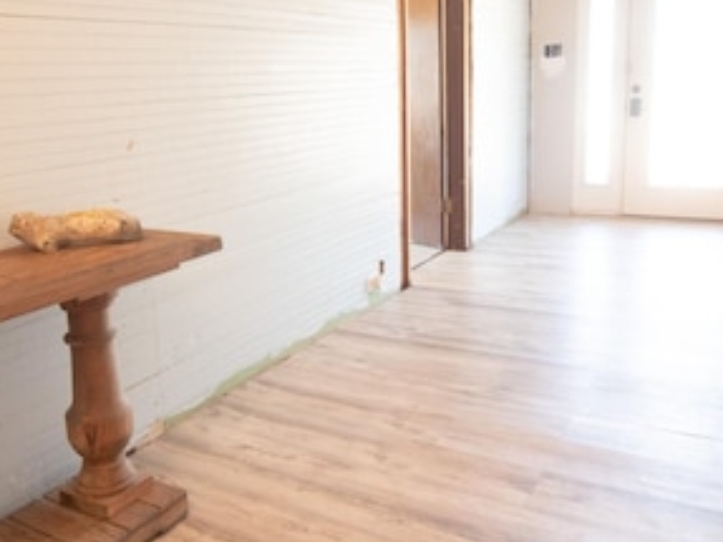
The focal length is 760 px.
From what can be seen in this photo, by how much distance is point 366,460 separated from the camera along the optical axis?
2630 mm

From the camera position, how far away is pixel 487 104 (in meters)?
5.80

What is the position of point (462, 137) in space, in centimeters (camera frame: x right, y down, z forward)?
(69, -95, 541)

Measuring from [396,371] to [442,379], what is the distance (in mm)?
209

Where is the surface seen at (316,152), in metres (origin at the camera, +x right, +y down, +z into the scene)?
(-0.23, -0.58, 3.63)

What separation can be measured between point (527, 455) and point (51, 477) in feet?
5.11

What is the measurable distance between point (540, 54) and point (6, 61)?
212 inches

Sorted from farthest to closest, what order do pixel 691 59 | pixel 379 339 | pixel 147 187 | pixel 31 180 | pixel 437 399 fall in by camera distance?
pixel 691 59, pixel 379 339, pixel 437 399, pixel 147 187, pixel 31 180

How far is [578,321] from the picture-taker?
401 cm

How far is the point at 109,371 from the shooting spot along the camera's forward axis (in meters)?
2.11

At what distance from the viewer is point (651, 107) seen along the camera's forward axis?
644 cm

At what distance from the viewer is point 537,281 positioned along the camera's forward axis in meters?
4.76

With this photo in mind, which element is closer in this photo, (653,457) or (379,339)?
(653,457)

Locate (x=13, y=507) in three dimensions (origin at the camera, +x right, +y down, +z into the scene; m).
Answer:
(-1.05, 0.71, 2.22)

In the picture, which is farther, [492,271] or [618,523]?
[492,271]

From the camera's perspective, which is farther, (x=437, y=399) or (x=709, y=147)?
(x=709, y=147)

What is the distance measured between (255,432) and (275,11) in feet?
5.78

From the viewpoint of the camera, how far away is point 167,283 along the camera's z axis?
2752 millimetres

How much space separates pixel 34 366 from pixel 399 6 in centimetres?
297

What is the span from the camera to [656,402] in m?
3.07

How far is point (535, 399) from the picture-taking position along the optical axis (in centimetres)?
309

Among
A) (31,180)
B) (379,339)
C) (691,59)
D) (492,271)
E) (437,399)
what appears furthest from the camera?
(691,59)

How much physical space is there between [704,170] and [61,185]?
5.59 metres
